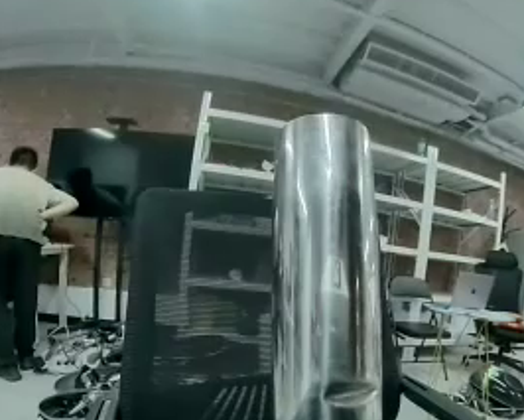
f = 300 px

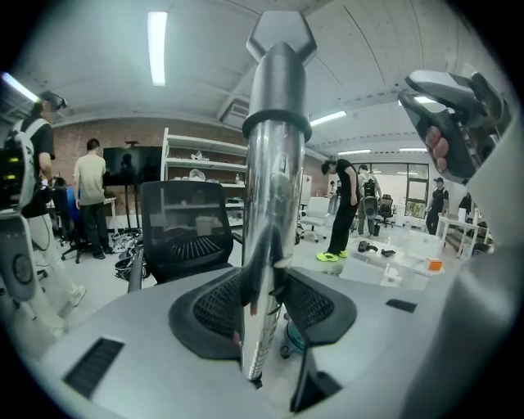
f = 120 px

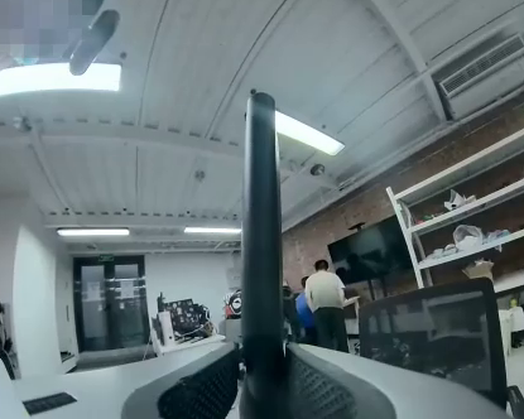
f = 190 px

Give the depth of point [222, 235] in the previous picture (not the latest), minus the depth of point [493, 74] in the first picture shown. -1.72m
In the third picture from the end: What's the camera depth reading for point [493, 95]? 2.90m
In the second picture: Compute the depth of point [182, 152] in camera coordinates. 2.53m
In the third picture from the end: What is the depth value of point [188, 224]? 0.53m
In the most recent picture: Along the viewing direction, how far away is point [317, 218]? 4.03m
